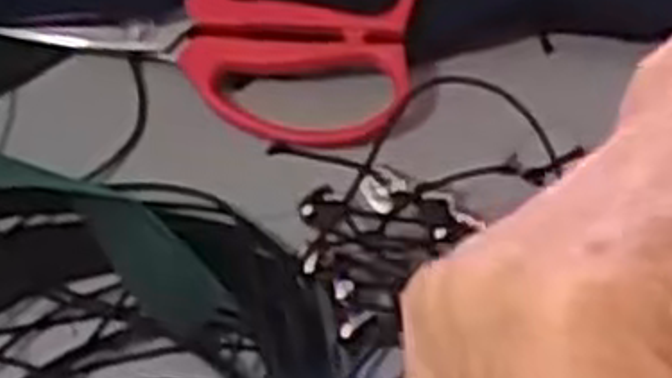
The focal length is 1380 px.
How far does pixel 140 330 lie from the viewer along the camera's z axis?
0.500m

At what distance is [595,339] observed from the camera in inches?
8.21

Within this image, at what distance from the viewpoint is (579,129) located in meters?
0.560

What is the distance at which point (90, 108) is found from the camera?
0.567 metres

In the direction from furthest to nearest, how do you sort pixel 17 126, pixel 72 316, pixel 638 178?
pixel 17 126 → pixel 72 316 → pixel 638 178

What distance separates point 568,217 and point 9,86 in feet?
1.257

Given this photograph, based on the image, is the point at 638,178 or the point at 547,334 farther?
the point at 638,178

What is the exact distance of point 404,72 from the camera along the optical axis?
56.3 cm

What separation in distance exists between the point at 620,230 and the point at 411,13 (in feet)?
1.194

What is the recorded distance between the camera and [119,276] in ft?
1.673

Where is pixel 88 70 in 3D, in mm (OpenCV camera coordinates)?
(-103, -49, 575)

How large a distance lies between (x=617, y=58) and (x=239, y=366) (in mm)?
216

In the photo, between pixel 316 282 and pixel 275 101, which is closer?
pixel 316 282

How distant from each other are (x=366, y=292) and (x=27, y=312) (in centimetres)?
12.5

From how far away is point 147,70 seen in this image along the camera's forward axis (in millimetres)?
576

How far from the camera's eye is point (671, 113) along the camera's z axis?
25.6 cm

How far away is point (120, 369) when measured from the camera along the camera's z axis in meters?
0.492

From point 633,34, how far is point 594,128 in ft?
0.165

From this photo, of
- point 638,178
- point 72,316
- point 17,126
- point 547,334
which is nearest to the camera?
point 547,334

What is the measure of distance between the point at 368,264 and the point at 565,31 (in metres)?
0.150

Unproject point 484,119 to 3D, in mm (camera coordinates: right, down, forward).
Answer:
(57, -27, 531)

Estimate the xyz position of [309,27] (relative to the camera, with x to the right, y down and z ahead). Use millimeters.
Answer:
(-11, -66, 566)
